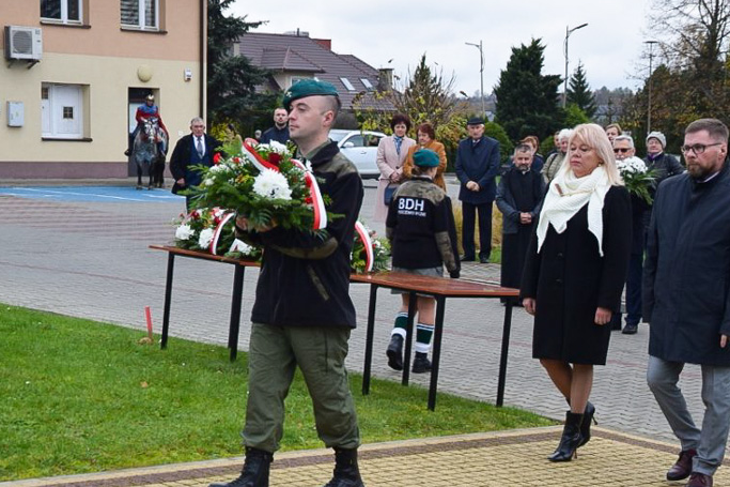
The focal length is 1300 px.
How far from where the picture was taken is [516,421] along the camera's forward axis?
9.11 m

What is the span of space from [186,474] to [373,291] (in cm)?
330

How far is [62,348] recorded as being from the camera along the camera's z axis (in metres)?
10.4

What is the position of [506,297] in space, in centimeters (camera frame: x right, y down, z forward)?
(99, 37, 913)

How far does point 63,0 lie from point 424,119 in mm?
11833

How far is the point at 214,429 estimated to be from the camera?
7.96m

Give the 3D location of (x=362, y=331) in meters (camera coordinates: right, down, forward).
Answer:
(-0.02, 0.91, 13.50)

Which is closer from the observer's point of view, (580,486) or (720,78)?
(580,486)

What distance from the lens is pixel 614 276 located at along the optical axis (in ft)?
25.2

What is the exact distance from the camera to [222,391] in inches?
362

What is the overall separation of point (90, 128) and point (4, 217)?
50.4 feet

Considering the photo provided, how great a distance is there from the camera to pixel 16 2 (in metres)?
38.3

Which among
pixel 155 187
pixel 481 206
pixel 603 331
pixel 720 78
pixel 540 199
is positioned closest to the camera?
pixel 603 331

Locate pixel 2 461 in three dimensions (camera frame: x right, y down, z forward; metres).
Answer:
(-1.94, 1.17, 7.02)

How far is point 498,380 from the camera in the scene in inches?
396

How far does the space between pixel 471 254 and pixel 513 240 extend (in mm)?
4758

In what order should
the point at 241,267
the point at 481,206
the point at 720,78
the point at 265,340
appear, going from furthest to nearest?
1. the point at 720,78
2. the point at 481,206
3. the point at 241,267
4. the point at 265,340

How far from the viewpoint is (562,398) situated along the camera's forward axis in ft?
33.8

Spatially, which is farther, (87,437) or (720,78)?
(720,78)

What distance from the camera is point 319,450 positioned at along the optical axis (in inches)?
306

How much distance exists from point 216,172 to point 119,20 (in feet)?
117

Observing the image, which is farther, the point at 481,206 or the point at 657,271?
the point at 481,206

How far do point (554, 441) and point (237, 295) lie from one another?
3109 mm
